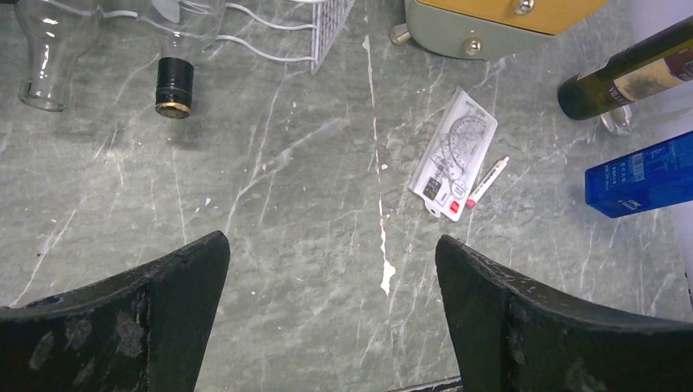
How far off is the spot at pixel <387, 131> from whoever took this picture?
Answer:
around 17.4 inches
From the camera, how far is the spot at pixel <267, 190>?
Answer:
around 14.8 inches
Need depth of the spot at pixel <156, 148> from the camera.
Answer:
around 13.5 inches
How far is the spot at pixel <333, 59> away from the spot at pixel <162, 154>?
Answer:
around 8.9 inches
